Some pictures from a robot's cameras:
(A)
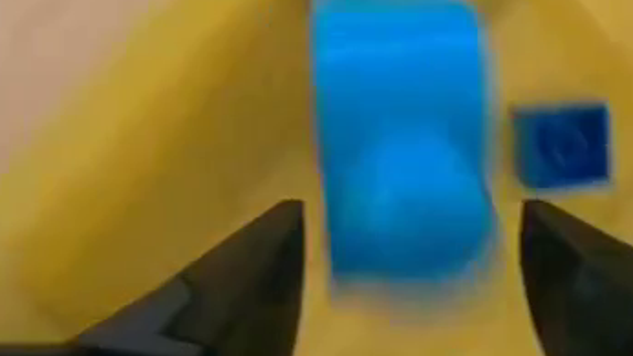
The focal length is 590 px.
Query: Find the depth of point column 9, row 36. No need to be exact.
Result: ~0.23 m
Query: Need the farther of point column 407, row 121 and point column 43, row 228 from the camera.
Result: point column 43, row 228
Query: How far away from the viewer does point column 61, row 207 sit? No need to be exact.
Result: ~0.24 m
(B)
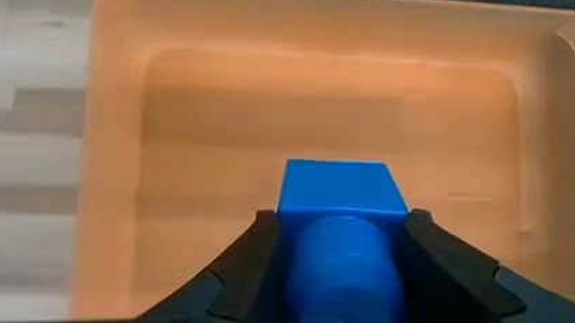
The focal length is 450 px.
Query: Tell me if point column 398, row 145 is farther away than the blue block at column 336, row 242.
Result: yep
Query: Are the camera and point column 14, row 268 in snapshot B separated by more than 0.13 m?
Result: yep
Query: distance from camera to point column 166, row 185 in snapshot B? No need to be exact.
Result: ~0.26 m
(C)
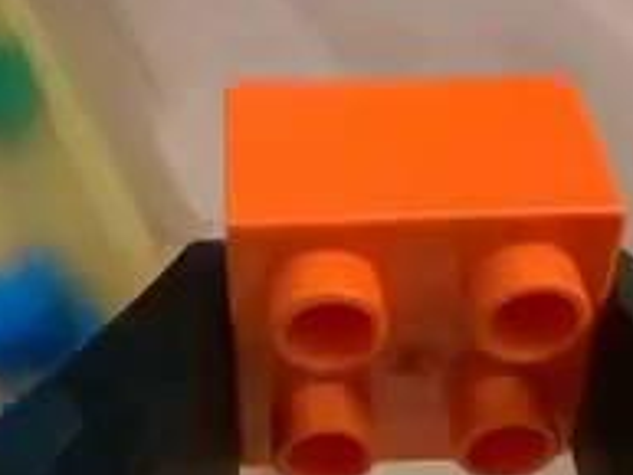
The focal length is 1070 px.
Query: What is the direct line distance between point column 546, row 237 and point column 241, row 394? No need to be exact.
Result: ~0.03 m
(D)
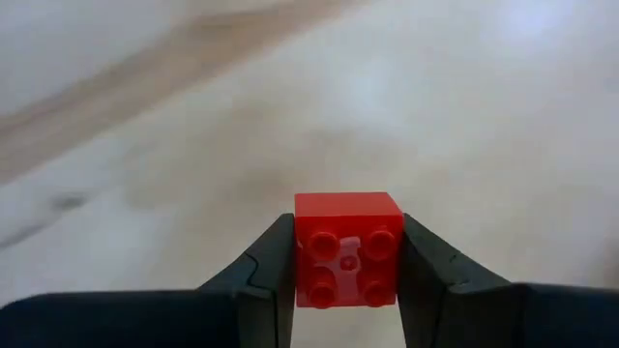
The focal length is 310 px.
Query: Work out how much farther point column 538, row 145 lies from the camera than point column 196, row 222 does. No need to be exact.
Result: ~0.04 m
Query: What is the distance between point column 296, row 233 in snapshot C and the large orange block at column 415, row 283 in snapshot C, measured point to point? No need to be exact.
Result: ~0.01 m
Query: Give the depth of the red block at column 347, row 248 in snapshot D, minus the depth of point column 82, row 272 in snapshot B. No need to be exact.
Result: -0.17 m
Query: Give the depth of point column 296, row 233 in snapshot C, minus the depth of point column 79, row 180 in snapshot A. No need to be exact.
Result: -0.15 m
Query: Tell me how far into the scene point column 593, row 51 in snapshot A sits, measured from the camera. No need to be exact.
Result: ~0.23 m
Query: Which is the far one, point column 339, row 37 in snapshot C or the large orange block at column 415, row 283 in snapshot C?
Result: point column 339, row 37 in snapshot C
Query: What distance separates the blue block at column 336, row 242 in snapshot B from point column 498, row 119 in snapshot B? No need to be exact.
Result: ~0.24 m
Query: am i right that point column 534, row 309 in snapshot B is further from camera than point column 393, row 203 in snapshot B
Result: nope
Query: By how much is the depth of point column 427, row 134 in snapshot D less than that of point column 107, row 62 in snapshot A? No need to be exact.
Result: 0.07 m
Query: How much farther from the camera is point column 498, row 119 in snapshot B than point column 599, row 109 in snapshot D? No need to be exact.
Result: 0.11 m
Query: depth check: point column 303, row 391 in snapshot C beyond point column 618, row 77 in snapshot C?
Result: nope
